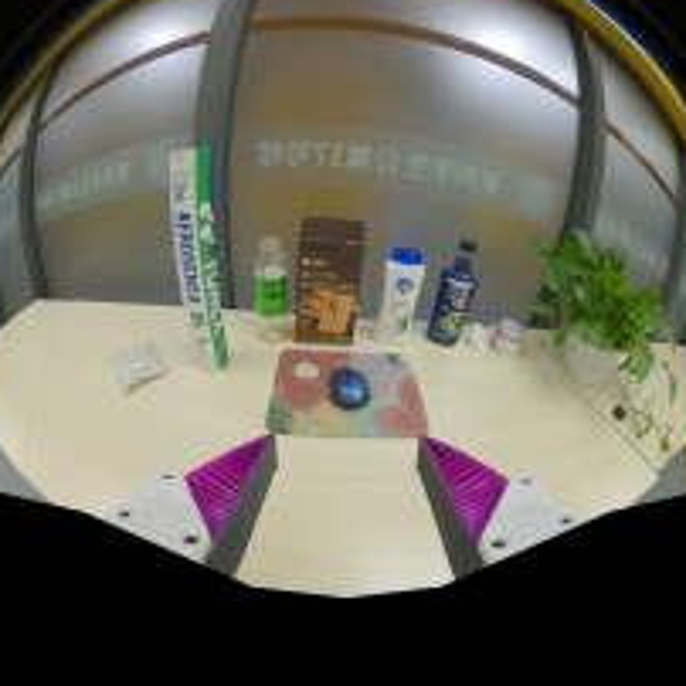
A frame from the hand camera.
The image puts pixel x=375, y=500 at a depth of 349 millimetres.
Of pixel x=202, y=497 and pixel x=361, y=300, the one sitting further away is pixel x=361, y=300.
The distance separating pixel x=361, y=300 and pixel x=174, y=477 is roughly 725 millimetres.
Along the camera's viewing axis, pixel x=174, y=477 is 96 millimetres out.
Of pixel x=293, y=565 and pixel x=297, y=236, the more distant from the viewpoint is pixel x=297, y=236.
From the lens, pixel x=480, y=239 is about 689 millimetres away.
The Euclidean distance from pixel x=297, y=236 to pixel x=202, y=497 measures 680 millimetres.
